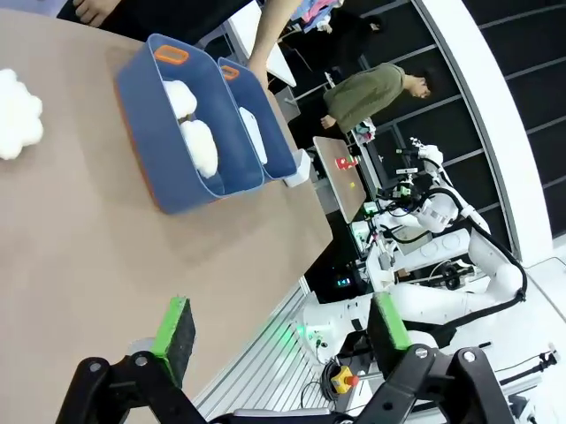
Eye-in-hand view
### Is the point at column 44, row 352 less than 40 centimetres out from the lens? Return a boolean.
true

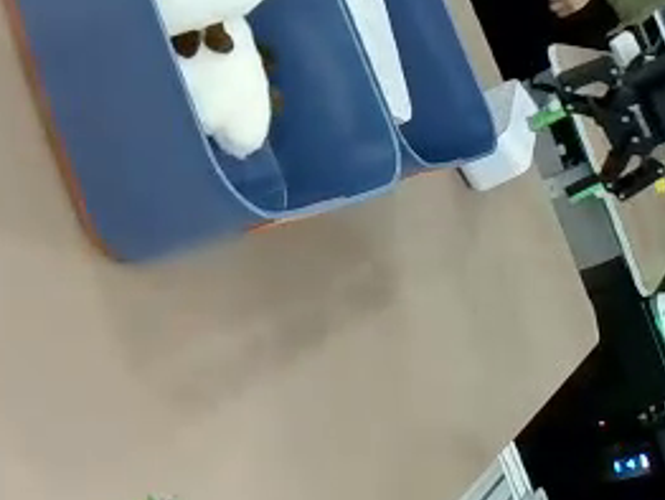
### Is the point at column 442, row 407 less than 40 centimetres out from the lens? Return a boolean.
false

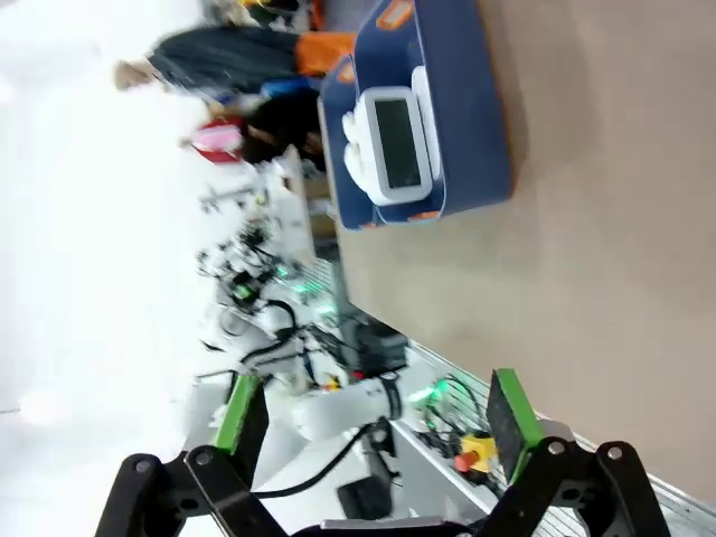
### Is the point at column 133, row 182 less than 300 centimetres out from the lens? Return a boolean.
false

